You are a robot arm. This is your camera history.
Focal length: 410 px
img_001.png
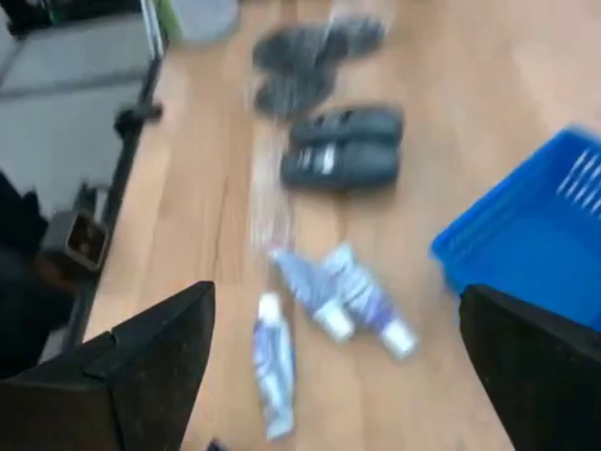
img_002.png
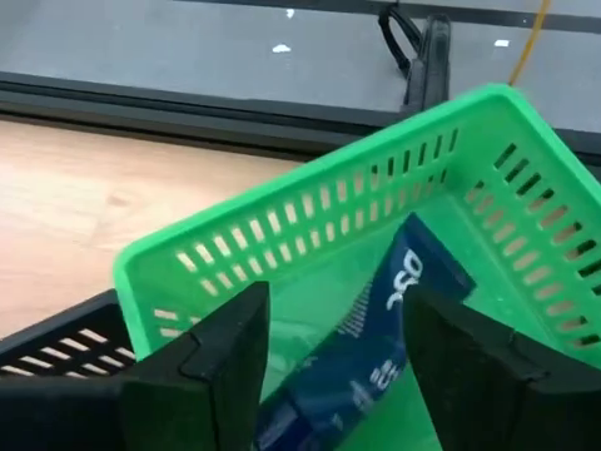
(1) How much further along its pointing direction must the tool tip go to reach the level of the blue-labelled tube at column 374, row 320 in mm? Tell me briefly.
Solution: 33 millimetres in the pointing direction.
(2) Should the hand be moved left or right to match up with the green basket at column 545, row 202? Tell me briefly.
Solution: Right, I think.
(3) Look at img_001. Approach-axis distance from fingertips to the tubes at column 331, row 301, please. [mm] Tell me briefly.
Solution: 177 millimetres more.
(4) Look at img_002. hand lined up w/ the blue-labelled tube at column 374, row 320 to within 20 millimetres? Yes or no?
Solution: No
